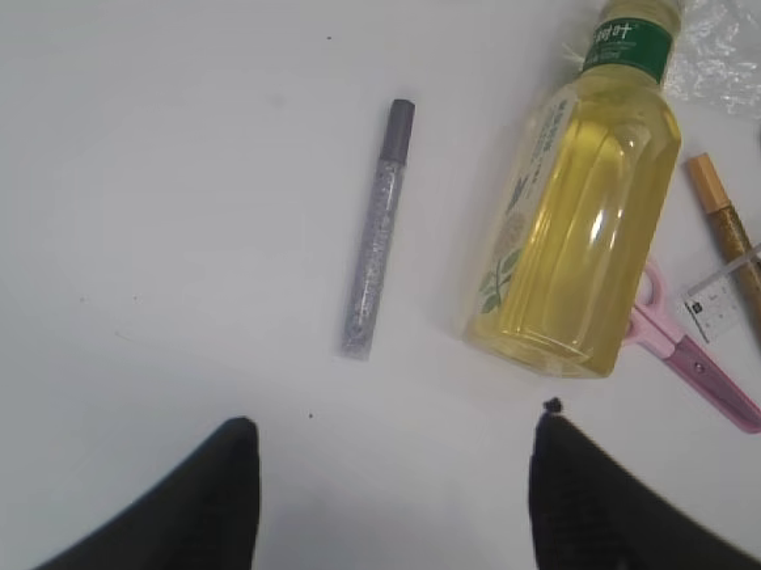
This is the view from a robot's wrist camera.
For alignment with the bottle @ <586, 195>, what lateral step should the arm take? Answer in millimetres. Roughly is fine. Positive means right. +85
Operator check: the pink scissors @ <655, 330> left or right of TCP? right
Can you tell me the distance from the gripper's fingers to the silver glue pen @ <371, 269>? Answer in millimetres. Roughly is fine. 188
Which vertical adjustment, up or down in the camera picture, aims the jaws straight at the bottle @ <586, 195>? up
how far do the fingers have to go forward to get to the bottle @ <586, 195>
Answer in millimetres. Roughly is fine. 181
